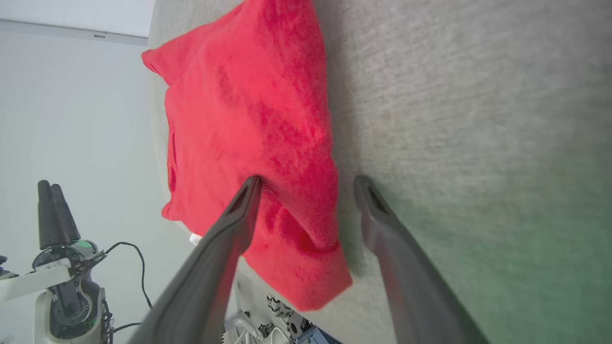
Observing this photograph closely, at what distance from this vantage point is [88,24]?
0.74m

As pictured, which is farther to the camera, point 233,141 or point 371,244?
point 233,141

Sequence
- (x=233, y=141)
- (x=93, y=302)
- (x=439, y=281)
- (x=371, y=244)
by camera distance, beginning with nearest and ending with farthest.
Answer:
(x=439, y=281)
(x=371, y=244)
(x=233, y=141)
(x=93, y=302)

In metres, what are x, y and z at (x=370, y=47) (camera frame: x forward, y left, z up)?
(0.087, -0.025, 0.046)

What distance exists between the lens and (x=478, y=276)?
0.08 metres

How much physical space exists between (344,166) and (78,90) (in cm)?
106.6

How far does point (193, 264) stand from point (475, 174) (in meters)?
0.09

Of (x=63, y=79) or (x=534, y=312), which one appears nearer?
(x=534, y=312)

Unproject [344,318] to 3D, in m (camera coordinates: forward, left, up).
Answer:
(0.137, -0.024, -0.090)

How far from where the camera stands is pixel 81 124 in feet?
2.52

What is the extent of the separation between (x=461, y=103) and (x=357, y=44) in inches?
1.76

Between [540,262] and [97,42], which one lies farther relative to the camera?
[97,42]

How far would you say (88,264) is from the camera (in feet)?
0.91

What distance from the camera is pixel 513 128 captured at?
6.2cm

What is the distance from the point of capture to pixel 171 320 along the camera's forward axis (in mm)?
53

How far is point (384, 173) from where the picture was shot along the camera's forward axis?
94mm

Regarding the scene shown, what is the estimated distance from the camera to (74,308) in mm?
254

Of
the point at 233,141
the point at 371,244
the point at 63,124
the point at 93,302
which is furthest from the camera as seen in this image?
the point at 63,124

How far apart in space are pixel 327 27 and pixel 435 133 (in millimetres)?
64

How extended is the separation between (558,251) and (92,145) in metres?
1.09

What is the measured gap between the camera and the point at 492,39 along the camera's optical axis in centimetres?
6.1

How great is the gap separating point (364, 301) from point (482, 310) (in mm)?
57

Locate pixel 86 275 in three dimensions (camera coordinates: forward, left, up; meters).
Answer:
(0.276, 0.272, -0.134)
